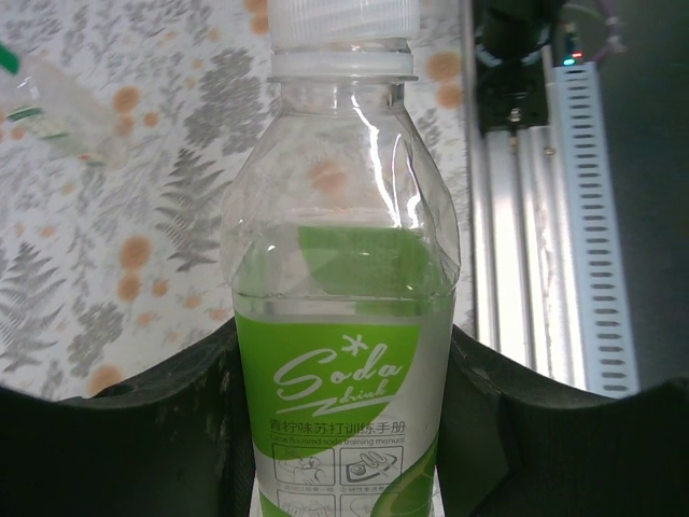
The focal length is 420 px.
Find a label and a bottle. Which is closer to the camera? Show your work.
Label: at (346, 401), depth ≈ 9.1 cm
Bottle: at (44, 102), depth ≈ 41.5 cm
Comparison: 9.1 < 41.5
Closer to the camera: label
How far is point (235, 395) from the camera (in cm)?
9.6
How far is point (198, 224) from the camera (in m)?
0.477
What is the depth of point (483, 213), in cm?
41.9
